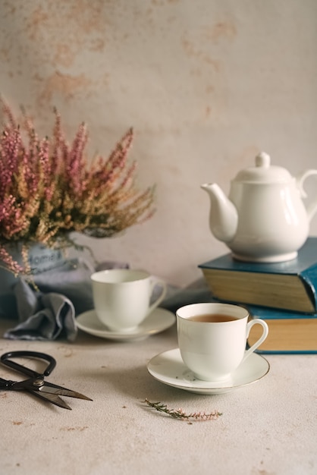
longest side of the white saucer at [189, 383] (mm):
141
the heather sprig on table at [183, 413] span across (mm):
12
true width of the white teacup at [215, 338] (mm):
92
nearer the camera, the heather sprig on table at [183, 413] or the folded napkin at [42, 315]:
heather sprig on table
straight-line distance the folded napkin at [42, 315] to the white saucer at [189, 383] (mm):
314
